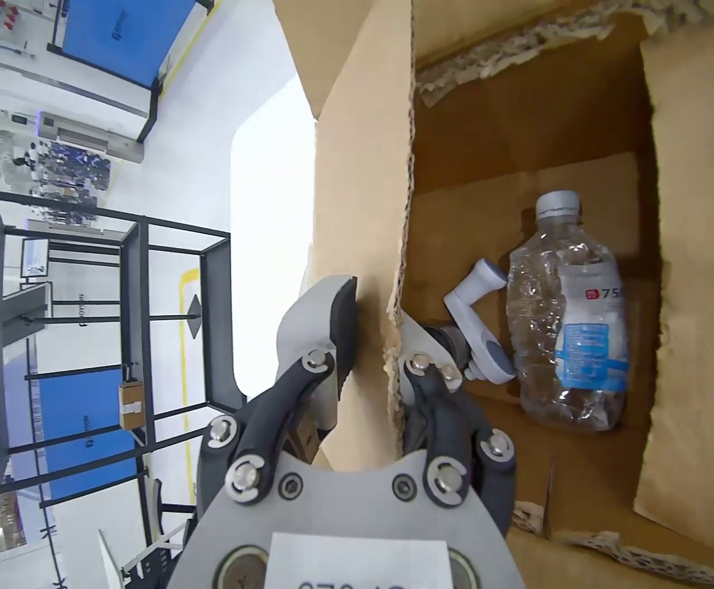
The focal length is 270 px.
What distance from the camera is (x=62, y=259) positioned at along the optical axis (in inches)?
110.59

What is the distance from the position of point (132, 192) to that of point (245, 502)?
5034 millimetres

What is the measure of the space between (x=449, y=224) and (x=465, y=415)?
253 mm

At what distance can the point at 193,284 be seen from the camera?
2301 millimetres

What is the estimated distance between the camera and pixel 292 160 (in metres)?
0.469

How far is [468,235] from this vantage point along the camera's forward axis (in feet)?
0.900

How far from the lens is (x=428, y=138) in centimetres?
20.3

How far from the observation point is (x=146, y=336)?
0.863 metres

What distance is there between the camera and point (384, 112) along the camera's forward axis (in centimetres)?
10.8

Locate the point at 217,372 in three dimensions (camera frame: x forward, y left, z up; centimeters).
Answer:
(127.9, 62.2, -35.3)

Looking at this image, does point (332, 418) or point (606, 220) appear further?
point (606, 220)

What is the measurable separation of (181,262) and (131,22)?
2343 mm

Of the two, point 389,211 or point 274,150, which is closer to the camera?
point 389,211

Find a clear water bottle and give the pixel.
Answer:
(569, 324)

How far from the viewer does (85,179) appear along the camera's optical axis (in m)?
3.506

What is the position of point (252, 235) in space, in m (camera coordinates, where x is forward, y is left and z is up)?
(0.544, 0.191, 0.131)

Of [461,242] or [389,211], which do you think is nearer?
[389,211]

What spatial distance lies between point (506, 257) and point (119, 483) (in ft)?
13.534
